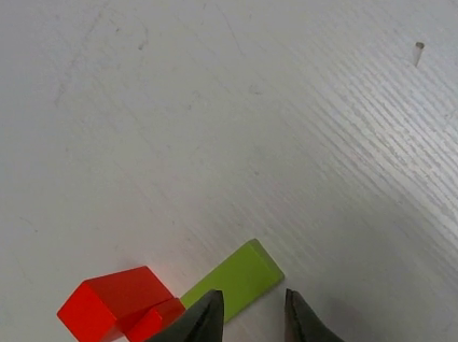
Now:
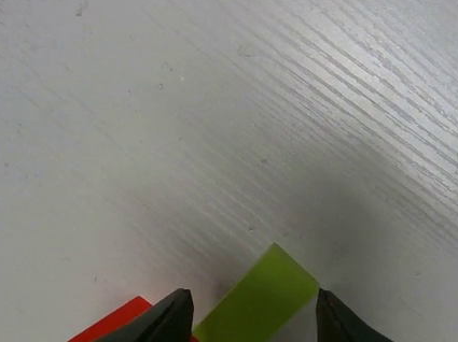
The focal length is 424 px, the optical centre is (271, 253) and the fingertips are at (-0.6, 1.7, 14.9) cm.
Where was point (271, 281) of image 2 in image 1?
[244, 268]
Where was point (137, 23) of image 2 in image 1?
[181, 59]
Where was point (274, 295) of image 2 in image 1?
[246, 279]
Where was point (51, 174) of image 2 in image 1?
[98, 162]
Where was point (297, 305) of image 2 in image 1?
[262, 292]
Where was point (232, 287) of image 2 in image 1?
[216, 268]
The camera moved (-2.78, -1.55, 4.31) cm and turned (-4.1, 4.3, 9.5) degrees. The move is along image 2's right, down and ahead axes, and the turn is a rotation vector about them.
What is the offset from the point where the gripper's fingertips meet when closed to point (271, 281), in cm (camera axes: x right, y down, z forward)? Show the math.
Same point in image 1: (244, 268)
Lens distortion: small
Corrected for the turn = (244, 268) rotated by (4.1, -4.3, -9.5) degrees = (212, 245)
Shift in x = 212 − 271 = -59 px
Pixels from centre = 212 − 271 = -59 px
Depth = (focal length × move right − pixels from centre × move ahead) / shift = (424 × (-2.78) − (-59) × 4.31) / (-59) = (-1178.72 − (-254.29)) / (-59) = -924.43 / (-59) = 15.7 cm
Right of the camera = (x − centre x) × depth / focal length = (271 − 271) × 15.7 / 424 = 0.0 cm
Down from the camera = (y − centre y) × depth / focal length = (281 − 253) × 15.7 / 424 = 1.0 cm
Offset = (right, down, depth) − fingertips = (0.0, 1.0, 15.7) − (-0.6, 1.7, 14.9) = (0.6, -0.7, 0.8) cm
Would the fingertips close on that exact spot? maybe
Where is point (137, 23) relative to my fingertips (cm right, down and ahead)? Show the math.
Same point in image 1: (181, 59)
Lens distortion: small
Corrected for the turn = (181, 59) rotated by (4.1, -4.3, -9.5) degrees = (108, 38)
Shift in x = 108 − 137 = -29 px
Pixels from centre = 108 − 271 = -163 px
Depth = (focal length × move right − pixels from centre × move ahead) / shift = (424 × (-2.78) − (-163) × 4.31) / (-29) = (-1178.72 − (-702.53)) / (-29) = -476.19 / (-29) = 16.4 cm
Right of the camera ≈ -5.3 cm
Down from the camera ≈ -9.1 cm
Offset = (right, down, depth) − fingertips = (-5.3, -9.1, 16.4) − (-0.6, 1.7, 14.9) = (-4.7, -10.8, 1.5) cm
Would the fingertips close on that exact spot? no
